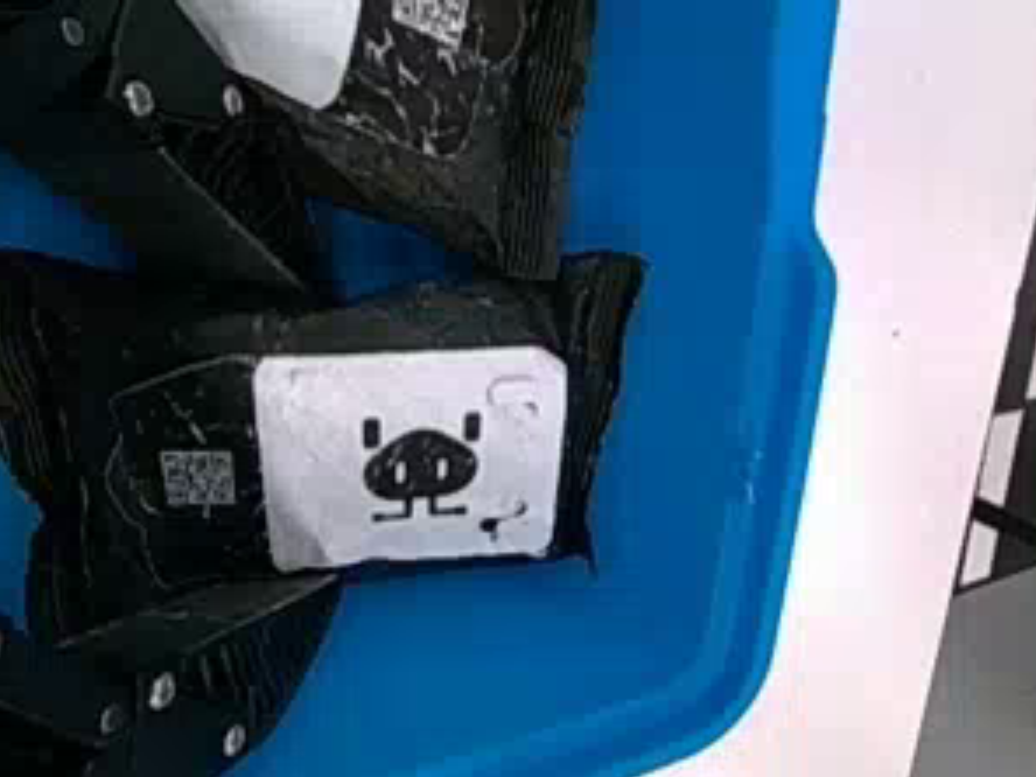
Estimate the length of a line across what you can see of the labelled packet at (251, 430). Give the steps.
Physical size ≈ 12.9 cm
Edge pixels: (1, 430), (603, 430)
Size in the image = 603 - 1 = 602 px
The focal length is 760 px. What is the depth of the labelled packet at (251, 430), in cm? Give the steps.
Distance = focal length × physical size / size in the image = 760 × 12.9 / 602 = 16.3 cm
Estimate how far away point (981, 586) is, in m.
1.761
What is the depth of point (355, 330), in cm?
15.9
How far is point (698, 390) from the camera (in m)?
0.178
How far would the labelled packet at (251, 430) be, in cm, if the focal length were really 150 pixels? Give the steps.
Distance = focal length × physical size / size in the image = 150 × 12.9 / 602 = 3.2 cm
